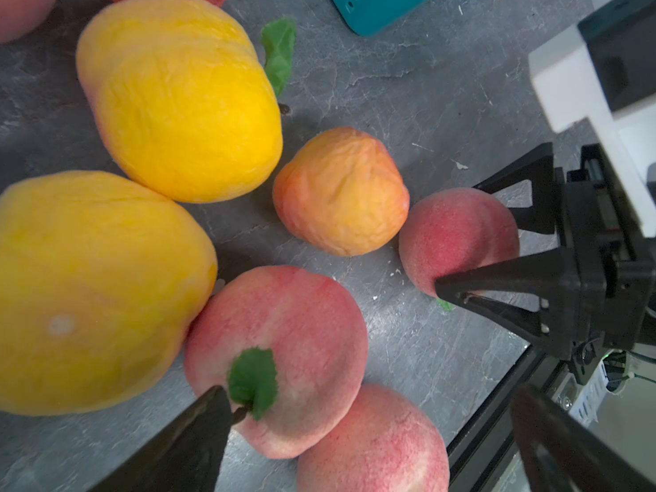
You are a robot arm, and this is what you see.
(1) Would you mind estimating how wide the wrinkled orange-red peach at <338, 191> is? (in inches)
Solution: Approx. 2.5 in.
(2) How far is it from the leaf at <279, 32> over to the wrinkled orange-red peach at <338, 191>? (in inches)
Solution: Approx. 2.9 in.
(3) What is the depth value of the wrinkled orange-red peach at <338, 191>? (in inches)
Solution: Approx. 5.6 in.
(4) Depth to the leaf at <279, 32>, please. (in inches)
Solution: Approx. 5.5 in.
